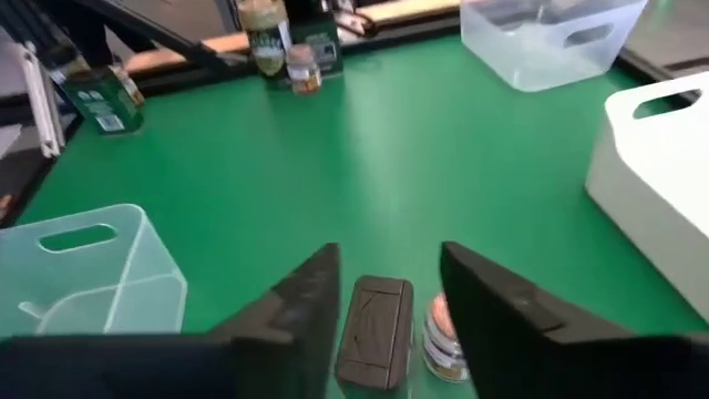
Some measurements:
From the image, the width of the spice jar seen at 304,70 is estimated at 4.0 centimeters.
